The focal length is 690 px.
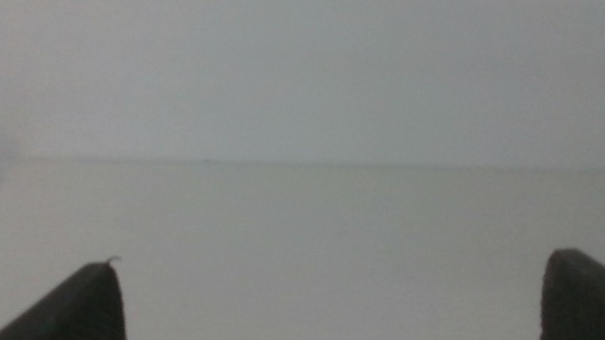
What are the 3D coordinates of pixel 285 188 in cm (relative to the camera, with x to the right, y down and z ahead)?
(-1.5, 1.7, 61.8)

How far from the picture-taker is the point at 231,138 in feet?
2.101

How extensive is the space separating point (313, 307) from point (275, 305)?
26 mm

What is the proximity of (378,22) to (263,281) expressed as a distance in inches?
9.73

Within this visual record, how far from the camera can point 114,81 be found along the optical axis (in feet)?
1.997

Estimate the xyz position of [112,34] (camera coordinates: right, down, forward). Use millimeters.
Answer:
(-163, -117, 588)

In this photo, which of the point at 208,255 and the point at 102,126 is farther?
the point at 102,126

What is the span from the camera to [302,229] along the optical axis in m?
0.562

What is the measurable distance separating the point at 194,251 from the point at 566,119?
0.369 m

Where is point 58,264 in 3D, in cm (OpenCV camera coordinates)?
(-17.7, 6.8, 50.6)

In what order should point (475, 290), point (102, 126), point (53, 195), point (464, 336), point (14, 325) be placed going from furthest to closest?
1. point (102, 126)
2. point (53, 195)
3. point (475, 290)
4. point (464, 336)
5. point (14, 325)

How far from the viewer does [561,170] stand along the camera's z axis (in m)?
0.674

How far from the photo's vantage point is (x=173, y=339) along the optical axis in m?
0.444

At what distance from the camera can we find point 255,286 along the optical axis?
496 mm

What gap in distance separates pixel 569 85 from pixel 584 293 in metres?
0.576

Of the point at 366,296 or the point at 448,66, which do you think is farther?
the point at 448,66

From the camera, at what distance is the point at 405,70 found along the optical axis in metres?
0.615

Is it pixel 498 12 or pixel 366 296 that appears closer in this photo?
pixel 366 296

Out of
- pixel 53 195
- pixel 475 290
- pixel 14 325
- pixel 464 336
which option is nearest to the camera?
pixel 14 325

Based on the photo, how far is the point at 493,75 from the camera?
24.46 inches

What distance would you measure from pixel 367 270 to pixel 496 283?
0.314 feet

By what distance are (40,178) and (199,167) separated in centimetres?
13.9

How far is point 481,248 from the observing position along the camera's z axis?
55.4cm
